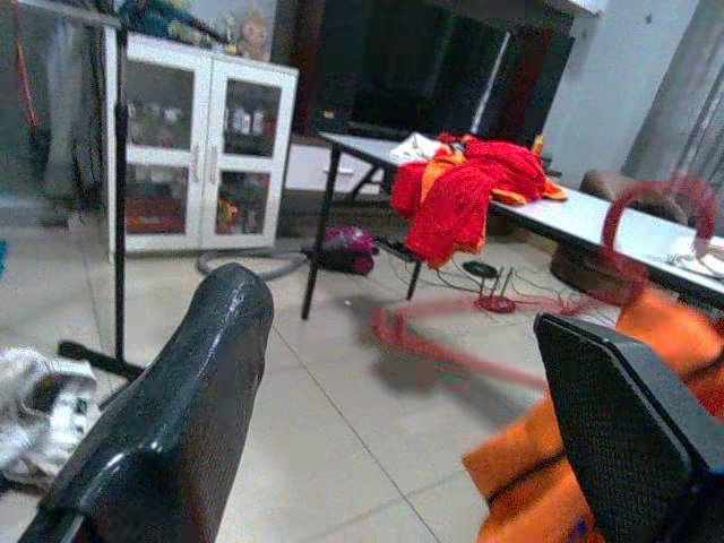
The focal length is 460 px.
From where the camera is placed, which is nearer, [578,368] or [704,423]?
[704,423]

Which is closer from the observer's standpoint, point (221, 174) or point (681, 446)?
point (681, 446)

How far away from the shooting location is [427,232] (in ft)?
3.484

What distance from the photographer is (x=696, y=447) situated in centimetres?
6.2

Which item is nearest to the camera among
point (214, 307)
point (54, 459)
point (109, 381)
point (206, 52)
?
point (214, 307)

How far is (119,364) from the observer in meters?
1.185

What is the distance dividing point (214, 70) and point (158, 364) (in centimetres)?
177.1

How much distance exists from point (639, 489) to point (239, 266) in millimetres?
84

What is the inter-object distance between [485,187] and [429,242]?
17.5 centimetres

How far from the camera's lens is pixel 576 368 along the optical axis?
8.7cm

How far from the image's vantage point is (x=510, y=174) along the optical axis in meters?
1.103

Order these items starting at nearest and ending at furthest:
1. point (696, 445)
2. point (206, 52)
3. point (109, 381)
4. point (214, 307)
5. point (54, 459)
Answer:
point (696, 445) < point (214, 307) < point (54, 459) < point (109, 381) < point (206, 52)

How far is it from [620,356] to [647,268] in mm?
868

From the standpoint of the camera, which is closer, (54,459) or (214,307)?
(214,307)

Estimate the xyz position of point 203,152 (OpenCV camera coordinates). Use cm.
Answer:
(-60.0, -44.4, 170.9)

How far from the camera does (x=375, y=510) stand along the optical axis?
1007 millimetres

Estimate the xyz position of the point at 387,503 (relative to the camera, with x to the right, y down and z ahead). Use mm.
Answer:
(52, 522, 1029)

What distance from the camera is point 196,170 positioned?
1.726m

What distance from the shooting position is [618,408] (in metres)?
0.074

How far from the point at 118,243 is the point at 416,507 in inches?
36.28

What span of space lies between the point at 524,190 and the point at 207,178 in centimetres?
119.4

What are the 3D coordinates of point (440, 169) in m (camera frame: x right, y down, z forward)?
(0.187, -0.251, 1.128)

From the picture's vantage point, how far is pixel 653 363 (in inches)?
2.94
